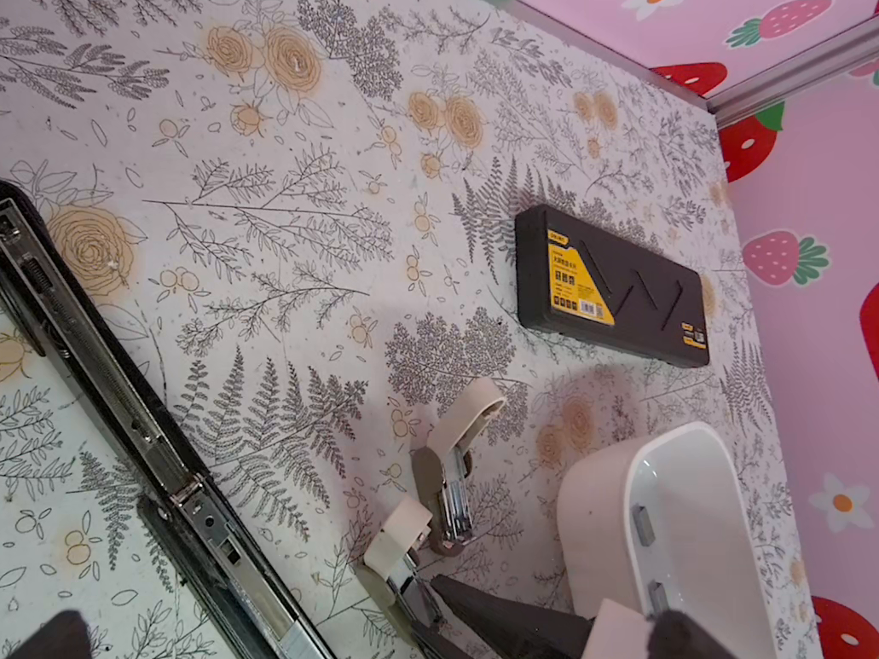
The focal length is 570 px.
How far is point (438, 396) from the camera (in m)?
0.38
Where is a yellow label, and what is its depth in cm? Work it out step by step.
Pixel: (577, 297)
Endpoints: (548, 246), (587, 319)
Apparent size = √((587 − 548)² + (319 − 246)²) = 83 px
Actual size ≈ 6.2 cm
Depth = focal length × actual size ÷ apparent size = 570 × 6.2 ÷ 83 = 42.6 cm
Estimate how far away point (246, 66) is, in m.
0.34
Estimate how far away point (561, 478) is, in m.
0.43
